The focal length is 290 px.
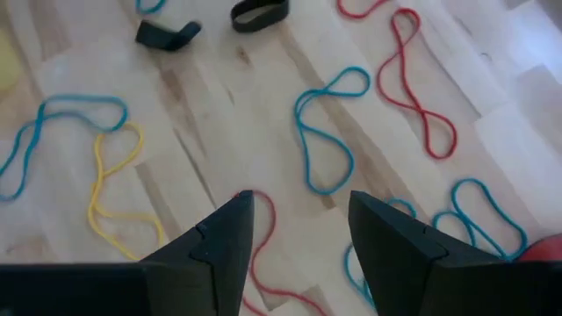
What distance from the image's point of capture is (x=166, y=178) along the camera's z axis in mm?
238

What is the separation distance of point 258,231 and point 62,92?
21.3cm

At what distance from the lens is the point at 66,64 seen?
257 millimetres

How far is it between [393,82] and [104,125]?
254mm

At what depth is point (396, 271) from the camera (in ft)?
0.240

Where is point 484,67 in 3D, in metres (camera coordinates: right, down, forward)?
(0.180, -0.080, 0.249)

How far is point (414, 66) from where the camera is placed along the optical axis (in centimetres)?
25.0

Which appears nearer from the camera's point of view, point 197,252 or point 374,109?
point 197,252

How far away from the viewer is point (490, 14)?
25.7 centimetres

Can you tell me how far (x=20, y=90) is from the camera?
0.832 feet

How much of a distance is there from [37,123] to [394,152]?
1.015 feet

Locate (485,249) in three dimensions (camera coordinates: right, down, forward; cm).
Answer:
(16.2, 7.2, 22.3)

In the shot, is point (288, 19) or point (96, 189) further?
point (288, 19)

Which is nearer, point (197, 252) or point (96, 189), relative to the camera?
point (197, 252)

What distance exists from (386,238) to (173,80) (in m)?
0.232

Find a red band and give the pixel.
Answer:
[258, 247]

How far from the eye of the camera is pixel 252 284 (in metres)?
0.223

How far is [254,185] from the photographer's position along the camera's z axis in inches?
9.28
